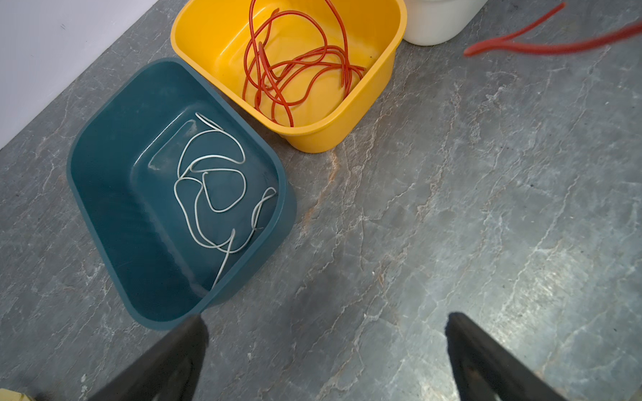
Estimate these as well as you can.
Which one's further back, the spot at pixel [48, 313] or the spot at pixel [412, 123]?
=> Farther: the spot at pixel [48, 313]
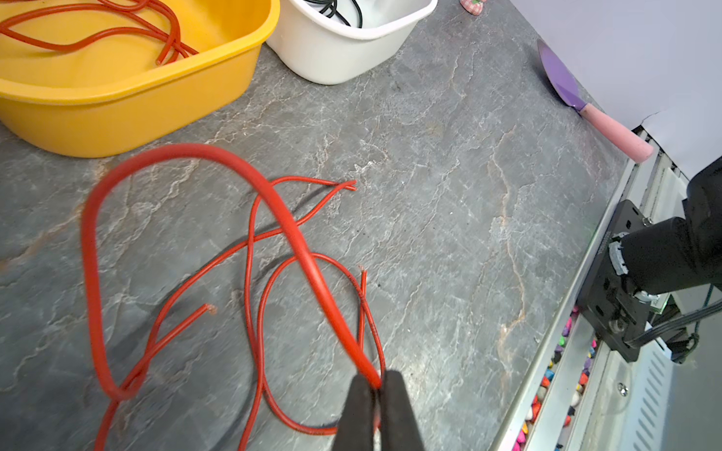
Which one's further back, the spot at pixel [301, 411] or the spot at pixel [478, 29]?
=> Farther: the spot at pixel [478, 29]
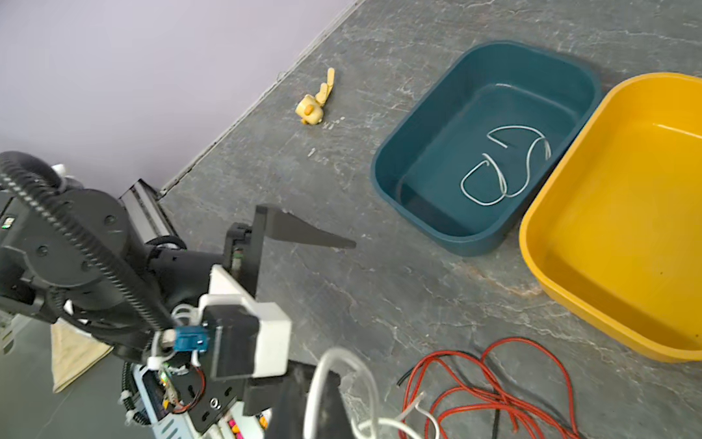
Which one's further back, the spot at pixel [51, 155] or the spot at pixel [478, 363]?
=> Farther: the spot at pixel [51, 155]
